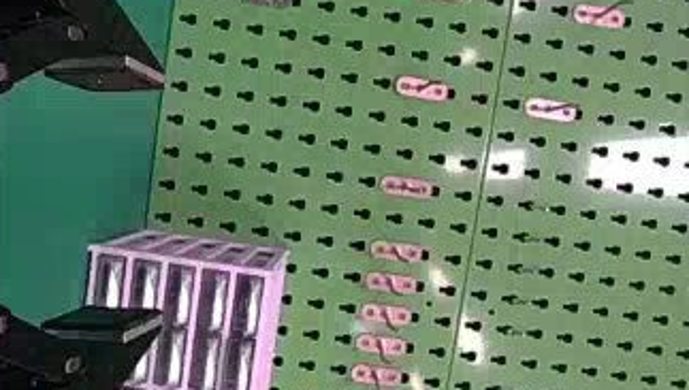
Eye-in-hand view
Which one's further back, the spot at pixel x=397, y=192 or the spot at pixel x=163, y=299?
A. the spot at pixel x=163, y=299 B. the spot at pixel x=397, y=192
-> B
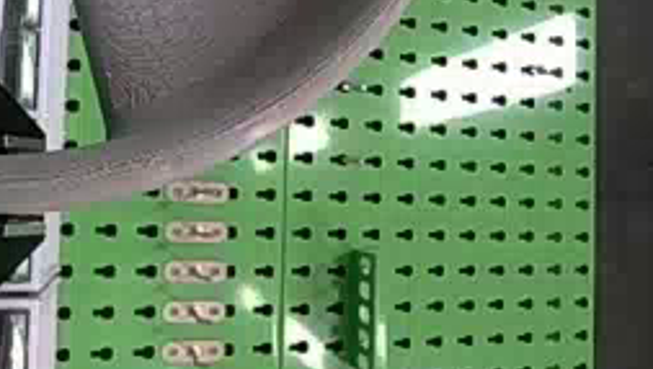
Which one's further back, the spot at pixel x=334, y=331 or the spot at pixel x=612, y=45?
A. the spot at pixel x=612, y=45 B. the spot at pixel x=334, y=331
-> A
